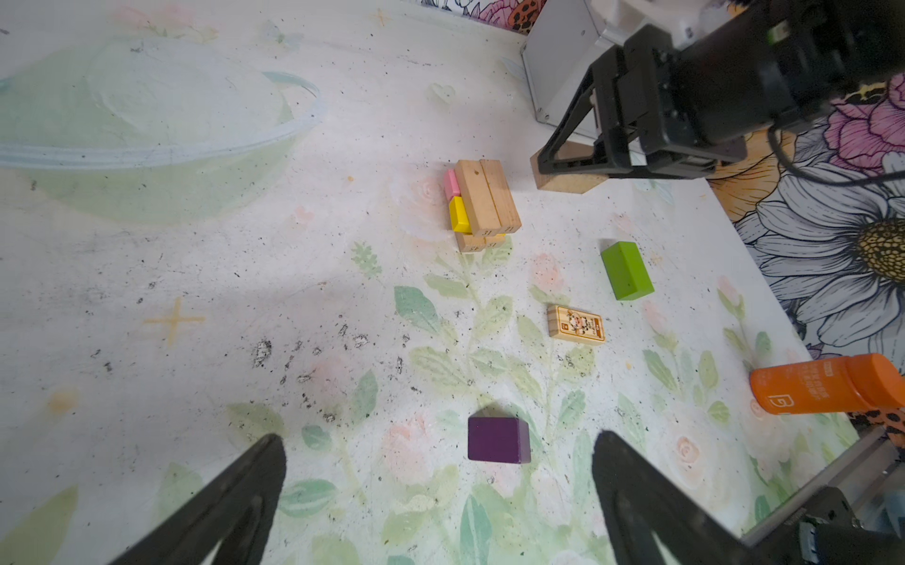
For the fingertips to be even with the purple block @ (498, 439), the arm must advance 10.4 centimeters.
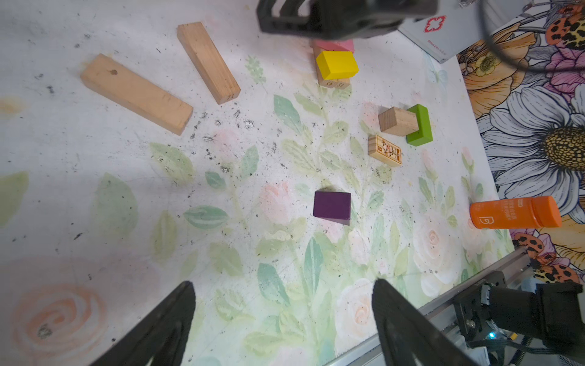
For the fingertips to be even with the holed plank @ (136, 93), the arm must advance 11.8 centimeters.
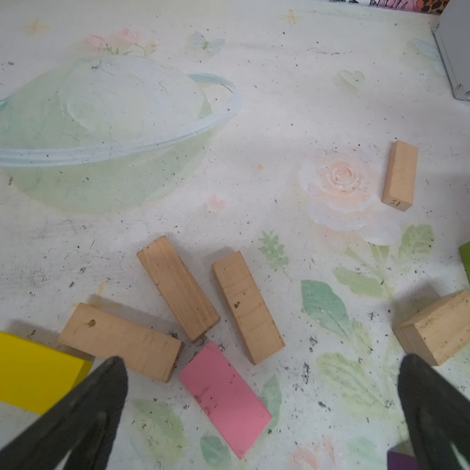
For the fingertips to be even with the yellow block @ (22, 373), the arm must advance 5.3 centimeters.
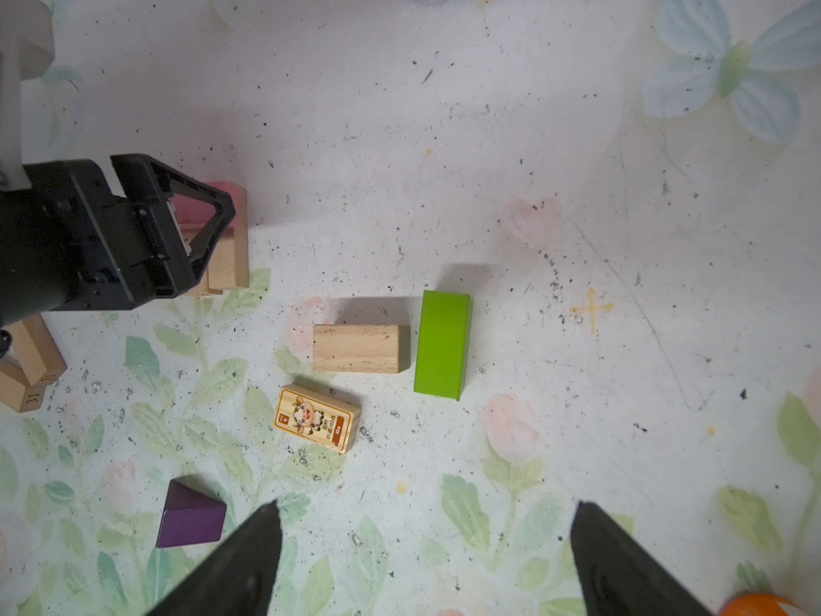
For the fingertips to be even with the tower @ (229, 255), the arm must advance 19.6 centimeters.
